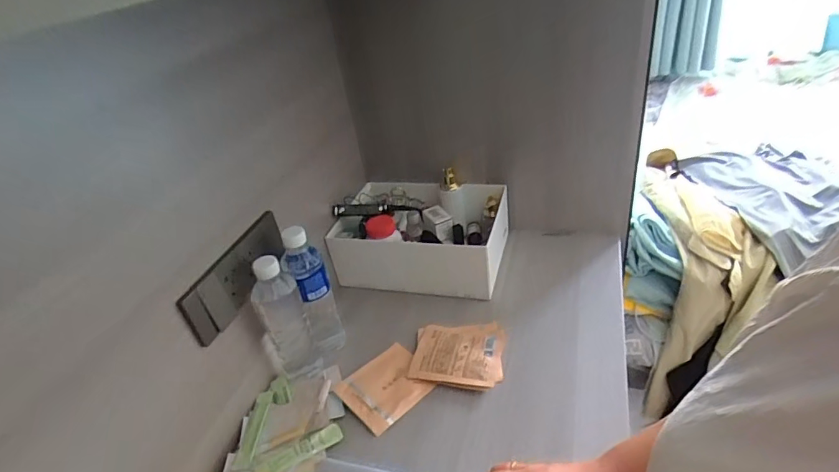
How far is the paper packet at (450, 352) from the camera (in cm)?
71.2
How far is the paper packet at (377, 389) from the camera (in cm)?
69.4
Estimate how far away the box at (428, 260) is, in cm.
88.9
